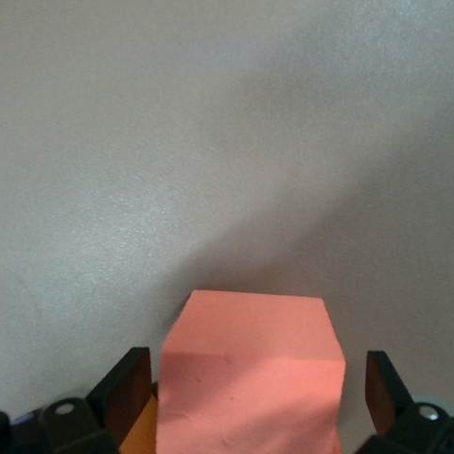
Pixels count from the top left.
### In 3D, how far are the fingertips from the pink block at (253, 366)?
1.9 in

